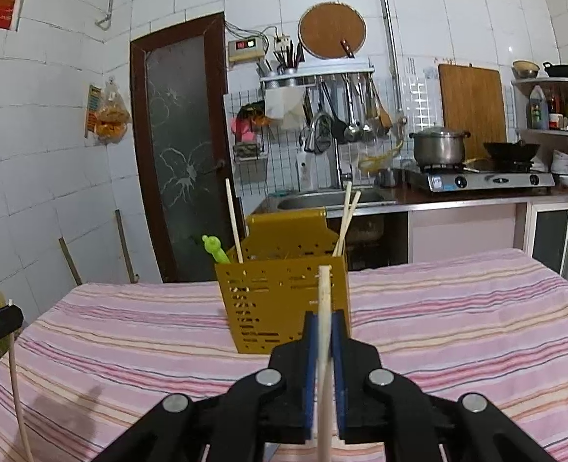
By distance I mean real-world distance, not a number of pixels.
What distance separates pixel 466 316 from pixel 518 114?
1.795 metres

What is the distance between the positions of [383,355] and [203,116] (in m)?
1.653

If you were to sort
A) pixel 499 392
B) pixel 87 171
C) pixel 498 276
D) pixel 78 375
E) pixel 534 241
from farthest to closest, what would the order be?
pixel 87 171
pixel 534 241
pixel 498 276
pixel 78 375
pixel 499 392

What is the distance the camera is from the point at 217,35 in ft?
4.842

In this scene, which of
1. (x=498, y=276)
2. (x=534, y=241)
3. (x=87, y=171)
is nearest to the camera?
(x=498, y=276)

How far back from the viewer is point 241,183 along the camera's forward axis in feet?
5.586

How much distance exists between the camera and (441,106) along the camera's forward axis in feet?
4.756

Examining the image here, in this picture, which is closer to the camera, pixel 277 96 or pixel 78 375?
pixel 78 375

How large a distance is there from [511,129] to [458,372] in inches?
73.00

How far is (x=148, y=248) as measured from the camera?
190.0 centimetres

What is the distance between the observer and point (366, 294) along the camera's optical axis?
46.6cm

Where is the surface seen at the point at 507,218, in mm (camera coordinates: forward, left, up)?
(1081, -990, 64)

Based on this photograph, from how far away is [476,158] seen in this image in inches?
57.25

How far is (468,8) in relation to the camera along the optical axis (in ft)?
4.053

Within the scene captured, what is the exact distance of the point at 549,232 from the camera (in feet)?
3.320

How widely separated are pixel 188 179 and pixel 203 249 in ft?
1.464

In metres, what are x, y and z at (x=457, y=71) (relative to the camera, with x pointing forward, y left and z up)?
(1.361, -0.968, 0.943)

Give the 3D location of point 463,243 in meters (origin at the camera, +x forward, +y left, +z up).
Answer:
(1.121, -0.756, -0.050)

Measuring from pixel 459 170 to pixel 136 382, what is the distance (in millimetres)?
1342

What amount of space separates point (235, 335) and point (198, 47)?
1737 millimetres

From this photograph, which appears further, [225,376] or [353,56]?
[353,56]

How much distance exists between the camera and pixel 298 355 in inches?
3.38

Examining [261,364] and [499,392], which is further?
[261,364]
